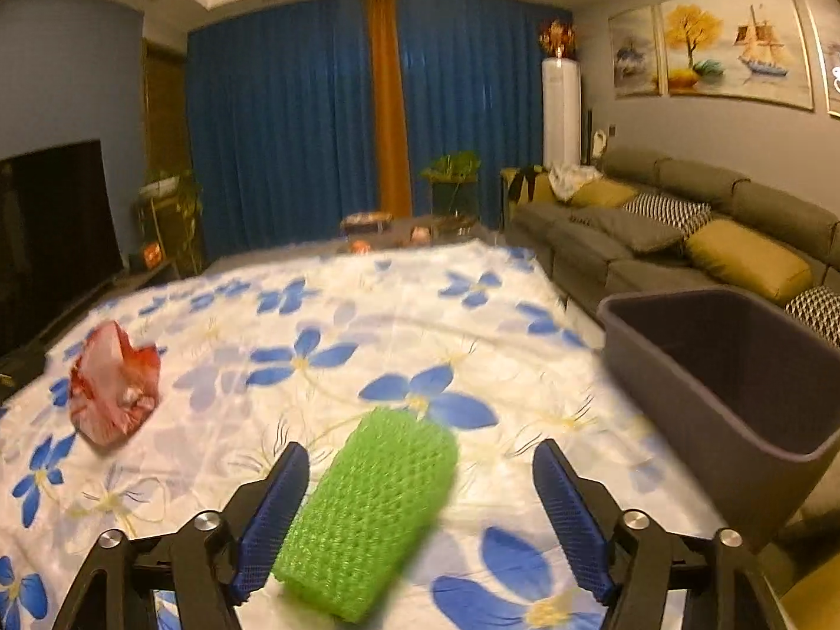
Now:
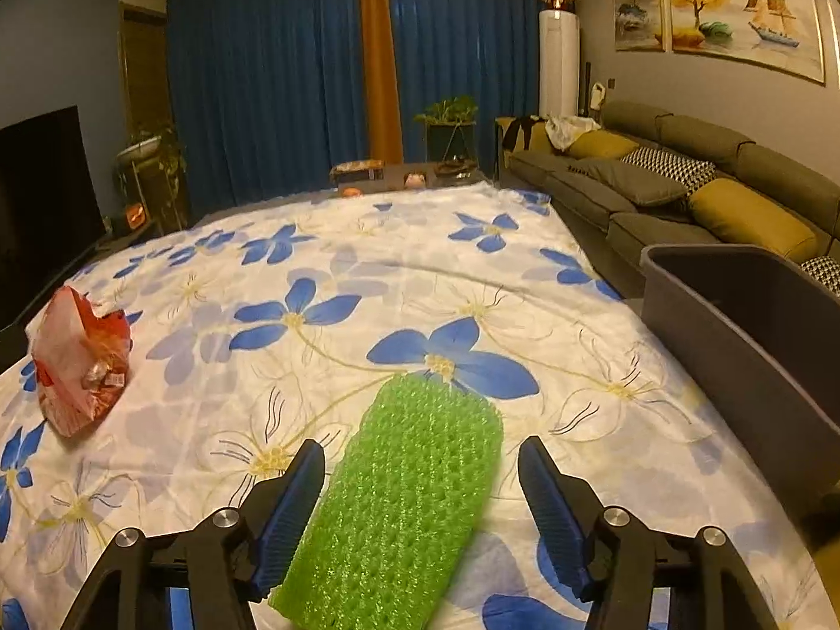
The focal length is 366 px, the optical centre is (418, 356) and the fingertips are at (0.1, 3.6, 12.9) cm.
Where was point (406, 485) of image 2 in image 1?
[374, 482]
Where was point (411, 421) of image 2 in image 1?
[383, 439]
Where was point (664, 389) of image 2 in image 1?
[611, 422]
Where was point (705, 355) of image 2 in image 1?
[650, 392]
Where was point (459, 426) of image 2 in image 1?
[420, 443]
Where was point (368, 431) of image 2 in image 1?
[350, 446]
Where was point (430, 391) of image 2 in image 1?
[401, 418]
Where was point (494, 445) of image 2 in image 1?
[447, 460]
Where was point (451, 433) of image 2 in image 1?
[413, 448]
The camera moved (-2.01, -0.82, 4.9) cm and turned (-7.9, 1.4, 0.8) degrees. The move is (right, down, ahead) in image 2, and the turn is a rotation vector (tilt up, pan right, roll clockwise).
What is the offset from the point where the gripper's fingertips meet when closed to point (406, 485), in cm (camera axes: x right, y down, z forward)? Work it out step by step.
Match in image 1: (374, 482)
Lens distortion: small
With the camera's turn undone = (374, 482) rotated by (7.9, -1.4, -0.8) degrees = (368, 429)
Shift in y = 429 - 485 = -56 px
Pixels from centre = 429 - 356 = 73 px
Depth = (focal length * move down - pixels from centre * move ahead) / shift = (366 * (-0.82) - 73 * 4.9) / (-56) = (-300.12 - 357.7) / (-56) = -657.82 / (-56) = 11.7 cm
Right of the camera = (x - centre x) * depth / focal length = (406 - 418) * 11.7 / 366 = -0.4 cm
Down from the camera = (y - centre y) * depth / focal length = (485 - 356) * 11.7 / 366 = 4.1 cm
Offset = (right, down, depth) - fingertips = (-0.4, 4.1, 11.7) - (0.1, 3.6, 12.9) = (-0.5, 0.5, -1.2) cm
Between the fingers? yes
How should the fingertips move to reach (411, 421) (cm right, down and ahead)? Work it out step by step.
Match in image 1: (383, 439)
Lens distortion: small
With the camera's turn undone = (383, 439) rotated by (7.9, -1.4, -0.8) degrees = (376, 388)
Shift in x = 376 - 411 = -35 px
Pixels from centre = 376 - 418 = -42 px
Depth = (focal length * move right - pixels from centre * move ahead) / shift = (366 * (-2.01) - (-42) * 4.9) / (-35) = (-735.66 - (-205.8)) / (-35) = -529.86 / (-35) = 15.1 cm
Right of the camera = (x - centre x) * depth / focal length = (411 - 418) * 15.1 / 366 = -0.3 cm
Down from the camera = (y - centre y) * depth / focal length = (421 - 356) * 15.1 / 366 = 2.7 cm
Offset = (right, down, depth) - fingertips = (-0.3, 2.7, 15.1) - (0.1, 3.6, 12.9) = (-0.4, -0.9, 2.2) cm
Between the fingers? no
